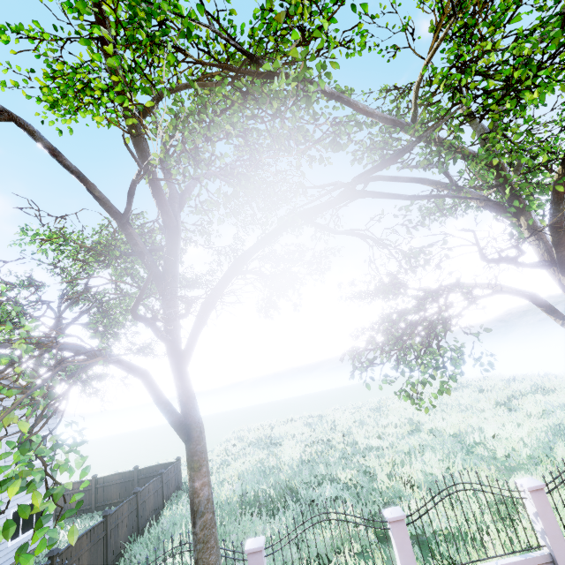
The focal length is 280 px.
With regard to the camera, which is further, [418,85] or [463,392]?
[463,392]

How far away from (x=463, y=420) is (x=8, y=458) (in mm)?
27188

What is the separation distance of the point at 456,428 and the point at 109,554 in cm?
1976

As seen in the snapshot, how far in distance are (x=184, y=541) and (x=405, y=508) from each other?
9.33 m

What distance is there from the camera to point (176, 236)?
24.2 feet

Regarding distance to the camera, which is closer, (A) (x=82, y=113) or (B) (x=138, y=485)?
(A) (x=82, y=113)

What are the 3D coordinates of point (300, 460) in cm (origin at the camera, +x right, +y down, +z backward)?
(120, 1175, -1866)

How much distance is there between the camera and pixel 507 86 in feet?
14.9

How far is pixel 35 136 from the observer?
590cm

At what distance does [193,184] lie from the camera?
855 cm

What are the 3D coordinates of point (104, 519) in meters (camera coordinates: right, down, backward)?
(-6.90, 9.20, -10.96)

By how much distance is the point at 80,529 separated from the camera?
1550cm

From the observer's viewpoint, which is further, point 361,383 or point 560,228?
point 361,383

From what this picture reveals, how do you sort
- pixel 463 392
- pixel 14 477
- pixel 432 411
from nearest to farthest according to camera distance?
1. pixel 14 477
2. pixel 432 411
3. pixel 463 392

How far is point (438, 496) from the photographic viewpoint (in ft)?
36.1

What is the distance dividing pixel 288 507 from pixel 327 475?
354cm

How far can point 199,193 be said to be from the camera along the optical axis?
17.7 feet

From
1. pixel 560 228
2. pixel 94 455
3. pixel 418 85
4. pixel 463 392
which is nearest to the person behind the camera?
pixel 560 228

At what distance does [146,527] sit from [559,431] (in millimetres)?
21073

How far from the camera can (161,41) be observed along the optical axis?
637cm

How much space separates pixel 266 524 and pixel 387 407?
24.1m

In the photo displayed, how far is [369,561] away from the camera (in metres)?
9.00

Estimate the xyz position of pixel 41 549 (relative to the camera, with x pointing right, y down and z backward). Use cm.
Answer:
(-204, 226, -239)
